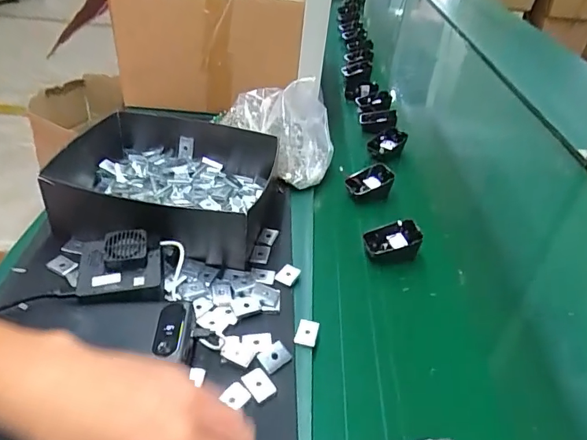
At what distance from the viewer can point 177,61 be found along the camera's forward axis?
899 millimetres

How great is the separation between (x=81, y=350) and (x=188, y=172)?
36.5 centimetres

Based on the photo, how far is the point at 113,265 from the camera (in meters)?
0.443

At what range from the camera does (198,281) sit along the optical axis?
1.599 feet

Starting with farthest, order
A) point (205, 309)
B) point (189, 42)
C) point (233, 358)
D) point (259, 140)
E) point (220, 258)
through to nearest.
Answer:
point (189, 42)
point (259, 140)
point (220, 258)
point (205, 309)
point (233, 358)

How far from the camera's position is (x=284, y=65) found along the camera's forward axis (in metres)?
1.009

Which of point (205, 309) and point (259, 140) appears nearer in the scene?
point (205, 309)

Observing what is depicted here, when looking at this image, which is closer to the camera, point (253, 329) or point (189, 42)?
point (253, 329)

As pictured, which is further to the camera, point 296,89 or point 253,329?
point 296,89

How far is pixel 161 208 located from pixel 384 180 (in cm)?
34.1

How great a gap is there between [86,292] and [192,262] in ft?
0.370

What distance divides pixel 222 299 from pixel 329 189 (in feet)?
0.955

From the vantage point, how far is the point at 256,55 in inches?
40.10

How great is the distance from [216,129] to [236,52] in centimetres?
49.5

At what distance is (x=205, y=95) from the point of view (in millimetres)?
957

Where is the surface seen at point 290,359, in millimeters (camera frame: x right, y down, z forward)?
(-3, 130, 422)

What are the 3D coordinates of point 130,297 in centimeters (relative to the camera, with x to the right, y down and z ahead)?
(-15.3, 7.3, 42.9)

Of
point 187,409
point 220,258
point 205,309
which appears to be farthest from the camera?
point 220,258

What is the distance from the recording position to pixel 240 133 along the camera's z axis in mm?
618

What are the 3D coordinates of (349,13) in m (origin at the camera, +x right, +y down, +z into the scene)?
(0.176, -0.654, 1.441)

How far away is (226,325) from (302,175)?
281mm

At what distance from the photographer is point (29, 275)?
19.13 inches

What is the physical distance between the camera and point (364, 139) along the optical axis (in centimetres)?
81.0
